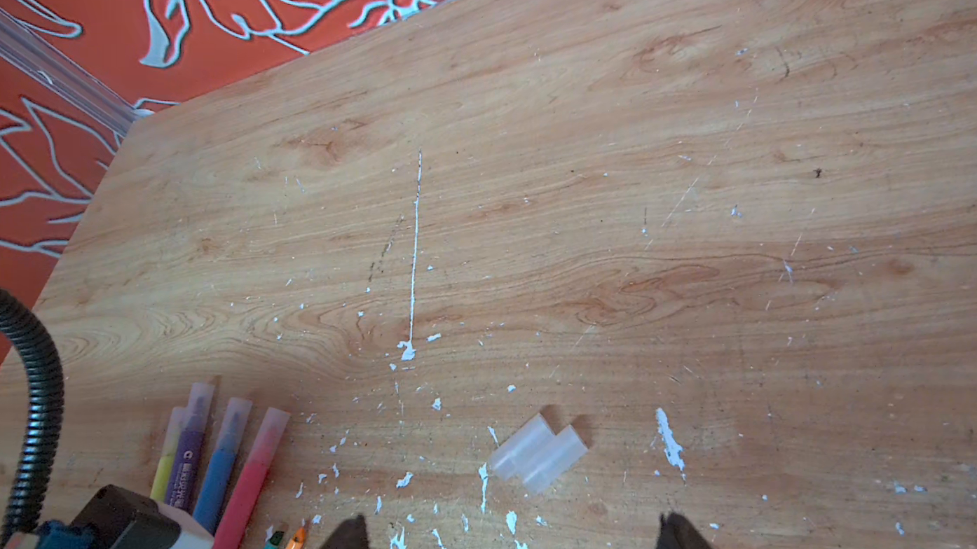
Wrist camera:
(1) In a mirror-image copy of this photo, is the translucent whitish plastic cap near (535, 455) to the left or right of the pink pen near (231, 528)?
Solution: left
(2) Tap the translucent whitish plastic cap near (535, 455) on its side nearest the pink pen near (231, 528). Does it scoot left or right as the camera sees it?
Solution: right
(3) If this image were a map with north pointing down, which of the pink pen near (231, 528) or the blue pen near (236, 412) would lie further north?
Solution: the pink pen
